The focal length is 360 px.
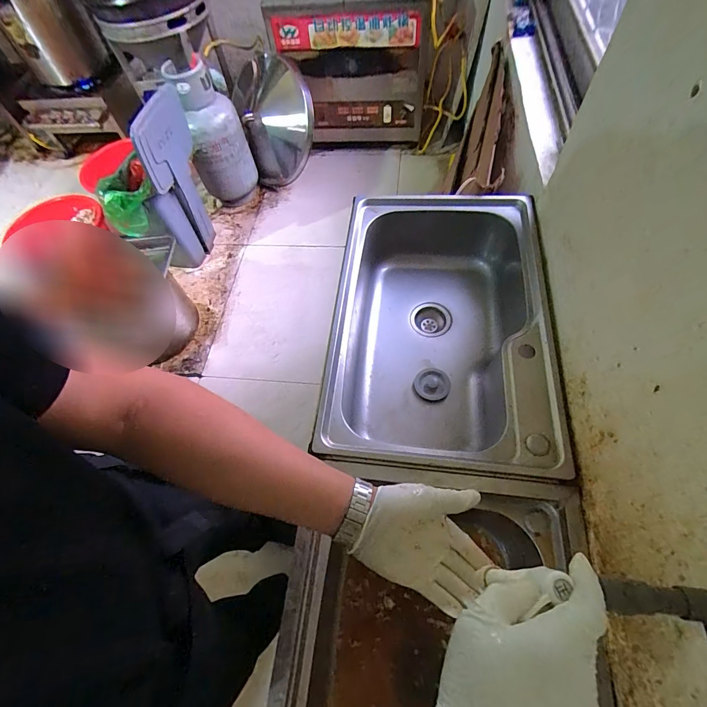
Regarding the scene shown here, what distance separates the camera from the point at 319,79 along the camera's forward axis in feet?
6.249

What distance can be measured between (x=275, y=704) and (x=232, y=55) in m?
2.639

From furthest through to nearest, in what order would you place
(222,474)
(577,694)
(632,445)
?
(632,445) → (222,474) → (577,694)

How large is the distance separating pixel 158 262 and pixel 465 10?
1905 mm

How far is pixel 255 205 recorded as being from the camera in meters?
2.083

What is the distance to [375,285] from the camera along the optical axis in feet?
3.402

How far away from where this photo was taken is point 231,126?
181.8 cm

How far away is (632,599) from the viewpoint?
30.1 cm

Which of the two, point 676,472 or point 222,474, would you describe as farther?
point 676,472

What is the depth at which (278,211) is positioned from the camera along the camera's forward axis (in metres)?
2.054

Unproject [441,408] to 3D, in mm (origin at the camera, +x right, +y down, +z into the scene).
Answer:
(206, 130, 844)

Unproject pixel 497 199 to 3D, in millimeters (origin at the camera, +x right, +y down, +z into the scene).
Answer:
(360, -386, 904)

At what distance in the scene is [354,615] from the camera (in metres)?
0.691

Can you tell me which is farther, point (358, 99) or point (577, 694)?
point (358, 99)

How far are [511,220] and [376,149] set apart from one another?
61.17 inches

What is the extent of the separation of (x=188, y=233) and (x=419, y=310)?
1299mm

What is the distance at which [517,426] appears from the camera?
64.4cm

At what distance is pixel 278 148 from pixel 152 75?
0.850 metres

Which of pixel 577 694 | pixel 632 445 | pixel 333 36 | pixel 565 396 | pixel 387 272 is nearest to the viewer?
pixel 577 694

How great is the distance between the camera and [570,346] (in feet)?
2.097

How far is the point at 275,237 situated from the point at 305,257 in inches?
10.03

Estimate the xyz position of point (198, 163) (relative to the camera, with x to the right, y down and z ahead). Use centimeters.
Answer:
(-80.7, -98.4, 187.0)

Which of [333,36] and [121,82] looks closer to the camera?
[333,36]
